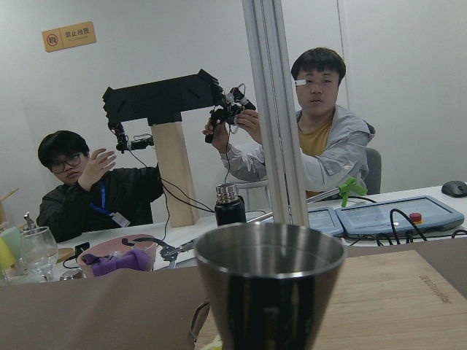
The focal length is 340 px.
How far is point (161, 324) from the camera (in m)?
0.491
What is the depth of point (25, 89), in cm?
253.8
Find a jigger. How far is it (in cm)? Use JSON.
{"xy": [261, 295], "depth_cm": 16.8}
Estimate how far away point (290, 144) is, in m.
0.576
